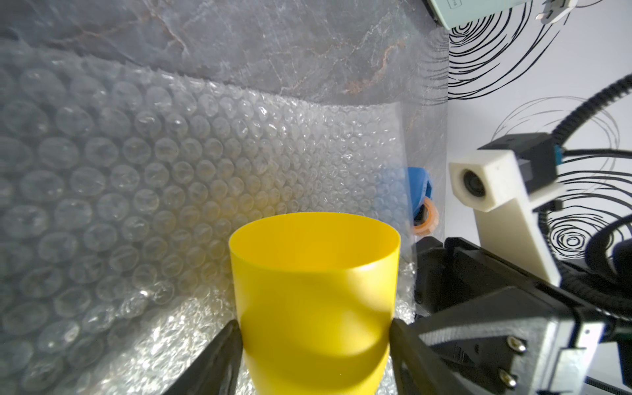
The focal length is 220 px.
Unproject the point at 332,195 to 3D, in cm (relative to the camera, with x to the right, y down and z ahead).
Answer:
(1.5, -0.3, 18.4)

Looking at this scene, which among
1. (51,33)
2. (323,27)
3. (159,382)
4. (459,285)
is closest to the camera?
(51,33)

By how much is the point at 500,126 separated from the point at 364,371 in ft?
2.049

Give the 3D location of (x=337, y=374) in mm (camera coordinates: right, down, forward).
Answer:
(8, 56, 75)

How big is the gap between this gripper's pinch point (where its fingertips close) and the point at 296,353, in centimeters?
2.3

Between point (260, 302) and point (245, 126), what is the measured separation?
86 millimetres

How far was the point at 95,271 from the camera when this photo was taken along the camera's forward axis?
0.265ft

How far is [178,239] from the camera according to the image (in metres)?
0.101

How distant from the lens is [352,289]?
0.071m

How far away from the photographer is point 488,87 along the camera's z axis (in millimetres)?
496

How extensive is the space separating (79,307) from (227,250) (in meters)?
0.056

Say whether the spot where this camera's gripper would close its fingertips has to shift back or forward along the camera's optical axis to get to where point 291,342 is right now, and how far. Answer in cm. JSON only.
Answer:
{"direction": "back", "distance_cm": 2.3}

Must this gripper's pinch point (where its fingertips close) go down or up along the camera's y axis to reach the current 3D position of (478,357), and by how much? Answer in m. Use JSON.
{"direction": "down", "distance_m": 0.039}

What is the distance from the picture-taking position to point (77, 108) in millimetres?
74

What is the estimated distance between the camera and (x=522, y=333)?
4.52 inches

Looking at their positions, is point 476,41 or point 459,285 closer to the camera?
point 459,285

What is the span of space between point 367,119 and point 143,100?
0.186m

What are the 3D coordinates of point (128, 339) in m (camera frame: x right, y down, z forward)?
(-0.076, 0.054, 0.090)

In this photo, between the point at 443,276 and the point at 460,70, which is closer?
the point at 443,276

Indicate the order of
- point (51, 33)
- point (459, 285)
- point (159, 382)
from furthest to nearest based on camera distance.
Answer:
1. point (459, 285)
2. point (159, 382)
3. point (51, 33)

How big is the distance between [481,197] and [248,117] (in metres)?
0.153

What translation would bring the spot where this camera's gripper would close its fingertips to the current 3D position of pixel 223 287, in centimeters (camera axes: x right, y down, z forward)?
(-4.9, -0.6, 2.4)

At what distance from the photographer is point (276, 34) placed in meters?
0.131

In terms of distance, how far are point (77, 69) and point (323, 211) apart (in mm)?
143

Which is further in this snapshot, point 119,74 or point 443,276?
point 443,276

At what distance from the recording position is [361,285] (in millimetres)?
72

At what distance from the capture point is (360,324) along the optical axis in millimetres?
75
